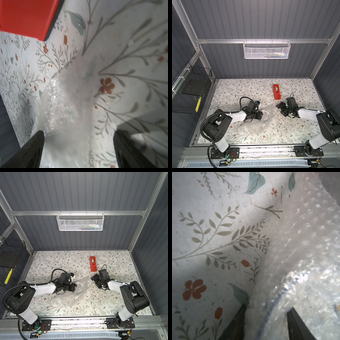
<question>How far must you still advance to be level with the bowl at [335, 310]? Answer in a sentence.</question>
<answer>Moving straight along its axis, the tool tip reaches the level of the bowl at [335, 310] after 0.007 m.</answer>
<question>Aligning with the bowl at [335, 310]. Lateral correction? Vertical correction? Answer in a sentence.</question>
<answer>Centering the claw on the bowl at [335, 310] means moving it 0.079 m to the right and 0.011 m down.</answer>
